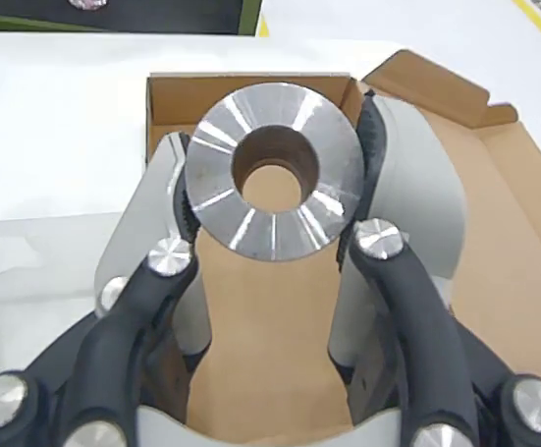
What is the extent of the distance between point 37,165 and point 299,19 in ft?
4.673

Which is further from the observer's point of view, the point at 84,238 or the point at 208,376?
the point at 208,376

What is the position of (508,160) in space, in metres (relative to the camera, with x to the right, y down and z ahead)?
(0.287, -0.074, 0.551)

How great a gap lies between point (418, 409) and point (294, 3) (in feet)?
6.071

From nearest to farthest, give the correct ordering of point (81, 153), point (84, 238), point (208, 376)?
point (84, 238) → point (208, 376) → point (81, 153)

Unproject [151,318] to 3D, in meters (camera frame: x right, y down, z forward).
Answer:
(-0.020, 0.016, 0.084)

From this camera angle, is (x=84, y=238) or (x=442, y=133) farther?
(x=442, y=133)

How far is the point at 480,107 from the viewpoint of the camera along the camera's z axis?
550 millimetres

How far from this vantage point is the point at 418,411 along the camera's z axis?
0.221 feet

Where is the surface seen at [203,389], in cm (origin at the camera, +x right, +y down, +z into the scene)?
(-5.0, 11.8, 36.7)

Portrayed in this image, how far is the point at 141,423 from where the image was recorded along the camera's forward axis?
69 mm

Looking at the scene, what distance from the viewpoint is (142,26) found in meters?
0.849

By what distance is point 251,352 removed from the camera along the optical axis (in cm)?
38.6

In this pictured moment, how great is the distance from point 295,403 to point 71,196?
0.264 meters

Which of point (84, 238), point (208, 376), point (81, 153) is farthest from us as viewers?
point (81, 153)

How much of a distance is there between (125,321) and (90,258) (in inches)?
11.53

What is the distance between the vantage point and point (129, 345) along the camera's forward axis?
7.9 cm

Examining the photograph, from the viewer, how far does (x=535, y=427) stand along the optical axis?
0.071m

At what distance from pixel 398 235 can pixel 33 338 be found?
0.354 m

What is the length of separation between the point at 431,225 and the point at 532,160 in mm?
538

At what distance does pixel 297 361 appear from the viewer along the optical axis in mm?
387

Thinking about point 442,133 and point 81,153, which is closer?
point 81,153

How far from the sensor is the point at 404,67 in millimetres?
478
